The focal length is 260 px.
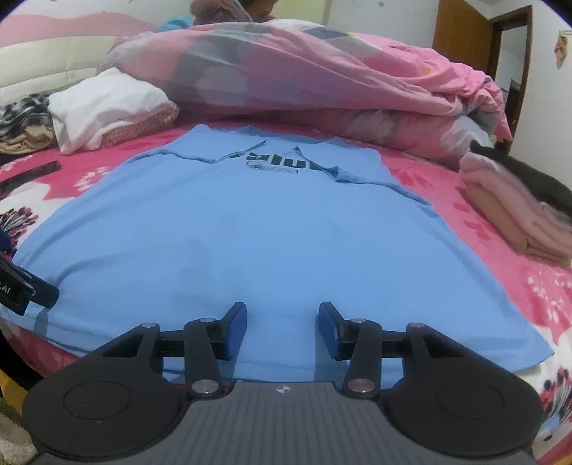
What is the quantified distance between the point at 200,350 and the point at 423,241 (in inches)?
9.92

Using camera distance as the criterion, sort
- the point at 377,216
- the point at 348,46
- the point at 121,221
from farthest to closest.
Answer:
the point at 348,46 > the point at 377,216 > the point at 121,221

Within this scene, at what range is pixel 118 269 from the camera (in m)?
0.165

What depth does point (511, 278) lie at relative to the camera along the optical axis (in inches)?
8.98

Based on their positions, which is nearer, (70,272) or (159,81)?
(70,272)

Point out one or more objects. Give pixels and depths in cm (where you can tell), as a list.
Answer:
- bunched pink quilt (322, 82): 48.3 cm
- T-shirt (250, 228): 23.0 cm
- wooden door (464, 39)

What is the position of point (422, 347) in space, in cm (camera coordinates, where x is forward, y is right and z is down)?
(7.2, 4.3, 3.2)

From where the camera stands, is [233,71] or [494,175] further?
[233,71]

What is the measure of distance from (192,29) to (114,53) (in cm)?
25.9

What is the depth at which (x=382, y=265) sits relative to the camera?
8.28 inches

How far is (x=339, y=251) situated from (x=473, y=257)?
15.6cm

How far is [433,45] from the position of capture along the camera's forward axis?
1.487m

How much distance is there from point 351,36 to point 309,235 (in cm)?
50.1

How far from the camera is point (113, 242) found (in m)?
0.186

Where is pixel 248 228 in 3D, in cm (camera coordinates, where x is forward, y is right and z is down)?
(23.0, -3.0, -1.4)

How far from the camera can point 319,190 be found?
32.8 cm

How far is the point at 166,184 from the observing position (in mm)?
289

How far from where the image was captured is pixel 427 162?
0.642 meters
